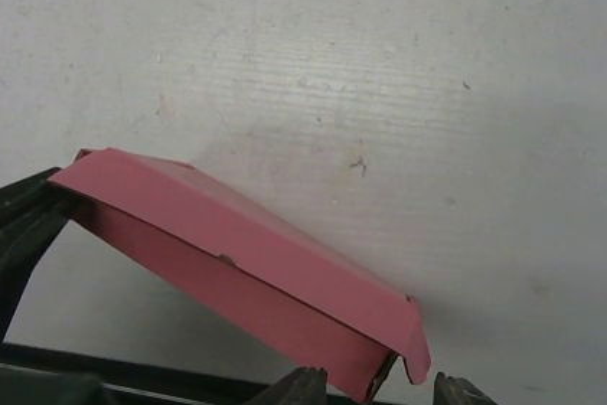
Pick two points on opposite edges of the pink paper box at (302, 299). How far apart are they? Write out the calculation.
True span: about 12.9 cm
Edge pixels: (77, 158), (426, 376)
Apparent span = sqrt((426 - 77)^2 + (376 - 158)^2) = 411 px
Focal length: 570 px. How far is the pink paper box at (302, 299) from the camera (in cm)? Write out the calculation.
Distance = focal length * true span / apparent span = 570 * 12.9 / 411 = 17.9 cm
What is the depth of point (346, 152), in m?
0.256
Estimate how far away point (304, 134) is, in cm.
25.9
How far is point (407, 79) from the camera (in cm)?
25.4
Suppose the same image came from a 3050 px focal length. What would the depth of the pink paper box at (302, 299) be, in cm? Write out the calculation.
Distance = focal length * true span / apparent span = 3050 * 12.9 / 411 = 95.7 cm
